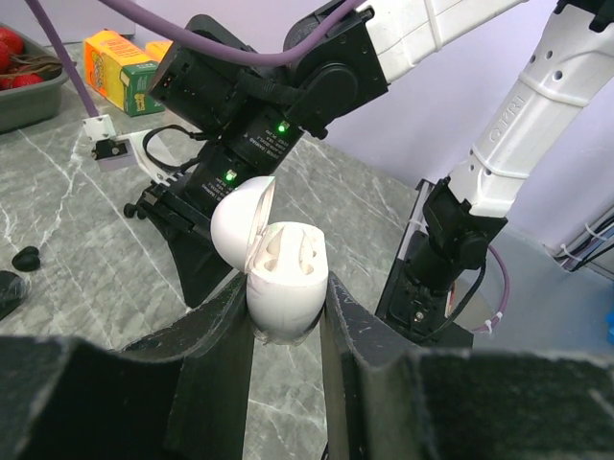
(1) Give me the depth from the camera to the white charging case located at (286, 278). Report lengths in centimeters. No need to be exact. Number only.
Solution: 10
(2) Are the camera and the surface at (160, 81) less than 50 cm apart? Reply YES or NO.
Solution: YES
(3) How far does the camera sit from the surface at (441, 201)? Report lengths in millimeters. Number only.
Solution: 434
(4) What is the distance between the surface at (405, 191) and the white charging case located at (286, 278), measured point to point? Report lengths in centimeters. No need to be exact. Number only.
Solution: 64
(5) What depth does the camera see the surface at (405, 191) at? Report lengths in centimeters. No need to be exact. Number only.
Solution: 70
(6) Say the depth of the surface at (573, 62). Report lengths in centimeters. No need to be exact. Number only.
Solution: 30
